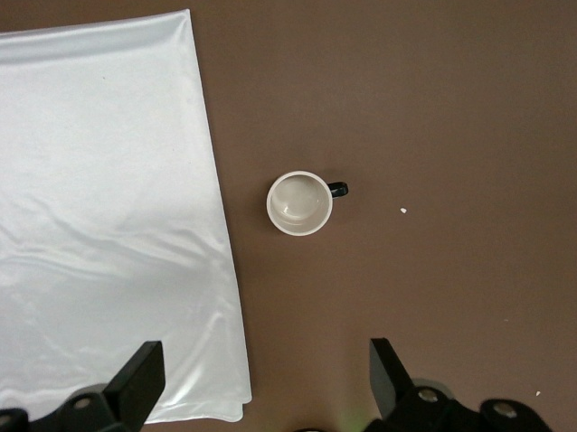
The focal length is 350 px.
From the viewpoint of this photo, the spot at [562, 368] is 66.8 centimetres away.
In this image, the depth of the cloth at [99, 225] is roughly 58.4 centimetres.
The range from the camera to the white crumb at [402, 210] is 59.9 centimetres.
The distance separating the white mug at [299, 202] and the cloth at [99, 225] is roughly 33.8 centimetres.
